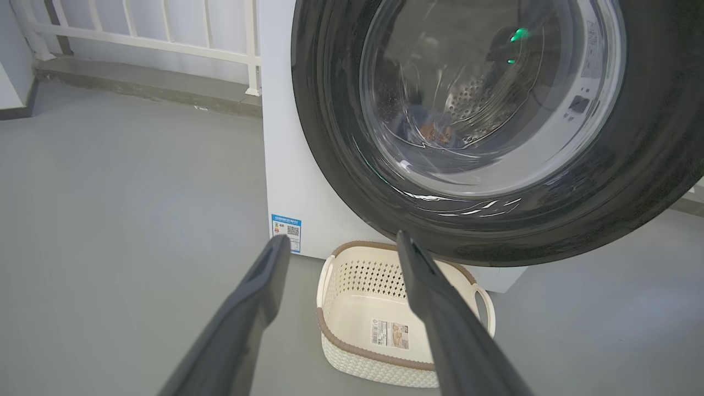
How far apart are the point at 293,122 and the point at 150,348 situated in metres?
0.45

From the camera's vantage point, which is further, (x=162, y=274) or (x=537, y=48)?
(x=162, y=274)

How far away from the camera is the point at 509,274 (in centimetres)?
58.3

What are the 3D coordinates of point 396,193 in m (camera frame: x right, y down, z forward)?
(0.079, 0.001, 0.446)

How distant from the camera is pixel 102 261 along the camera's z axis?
55.4 centimetres

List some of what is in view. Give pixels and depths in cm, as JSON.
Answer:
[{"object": "grey floor", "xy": [126, 193], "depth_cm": 70.6}, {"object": "clothes", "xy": [434, 129], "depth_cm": 43.8}, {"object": "basket", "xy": [352, 308], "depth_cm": 56.4}]

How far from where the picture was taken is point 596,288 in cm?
71.2

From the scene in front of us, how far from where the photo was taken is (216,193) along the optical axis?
0.77m

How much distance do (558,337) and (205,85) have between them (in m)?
1.44

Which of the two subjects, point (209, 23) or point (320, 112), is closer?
point (320, 112)

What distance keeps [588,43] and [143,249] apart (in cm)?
87.2

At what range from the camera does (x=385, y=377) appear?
1.372ft

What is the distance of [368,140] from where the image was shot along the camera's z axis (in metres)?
0.43

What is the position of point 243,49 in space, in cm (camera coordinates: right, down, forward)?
(-41.1, -56.6, 104.9)

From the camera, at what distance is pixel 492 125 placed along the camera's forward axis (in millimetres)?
422

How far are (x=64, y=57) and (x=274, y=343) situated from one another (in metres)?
1.63

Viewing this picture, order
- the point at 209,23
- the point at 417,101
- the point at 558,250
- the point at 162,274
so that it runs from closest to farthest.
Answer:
the point at 558,250 → the point at 417,101 → the point at 162,274 → the point at 209,23

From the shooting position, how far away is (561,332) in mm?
587
